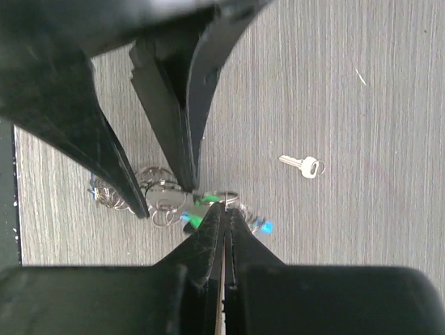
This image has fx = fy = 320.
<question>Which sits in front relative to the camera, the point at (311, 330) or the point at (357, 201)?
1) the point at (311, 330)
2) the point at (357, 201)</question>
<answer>1</answer>
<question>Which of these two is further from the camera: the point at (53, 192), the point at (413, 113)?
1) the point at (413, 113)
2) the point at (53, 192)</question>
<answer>1</answer>
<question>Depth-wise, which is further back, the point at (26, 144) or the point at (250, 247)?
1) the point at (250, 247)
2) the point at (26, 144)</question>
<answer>2</answer>
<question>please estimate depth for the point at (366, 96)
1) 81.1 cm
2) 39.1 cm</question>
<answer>2</answer>
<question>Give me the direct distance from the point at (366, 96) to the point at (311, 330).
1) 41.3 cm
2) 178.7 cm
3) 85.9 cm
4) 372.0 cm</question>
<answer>1</answer>
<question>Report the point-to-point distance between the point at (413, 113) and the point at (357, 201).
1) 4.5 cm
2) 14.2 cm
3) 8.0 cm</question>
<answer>2</answer>
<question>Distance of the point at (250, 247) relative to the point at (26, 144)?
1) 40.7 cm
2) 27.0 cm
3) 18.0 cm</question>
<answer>2</answer>
